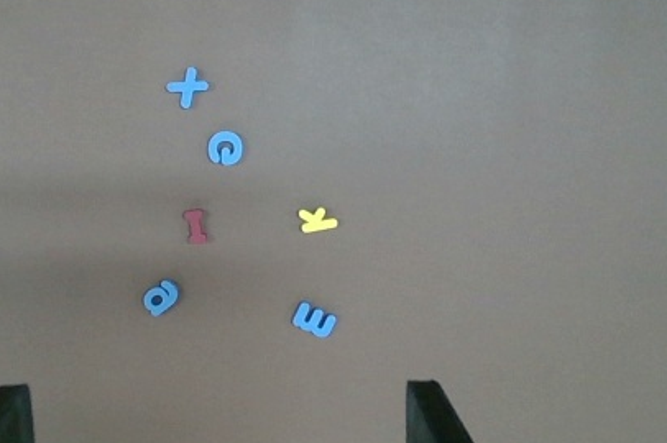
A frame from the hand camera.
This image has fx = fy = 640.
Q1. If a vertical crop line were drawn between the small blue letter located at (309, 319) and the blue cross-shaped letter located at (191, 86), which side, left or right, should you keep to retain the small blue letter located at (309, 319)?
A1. right

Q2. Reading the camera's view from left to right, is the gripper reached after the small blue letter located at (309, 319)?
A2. no

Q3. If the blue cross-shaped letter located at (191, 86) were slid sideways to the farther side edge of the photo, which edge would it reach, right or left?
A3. right

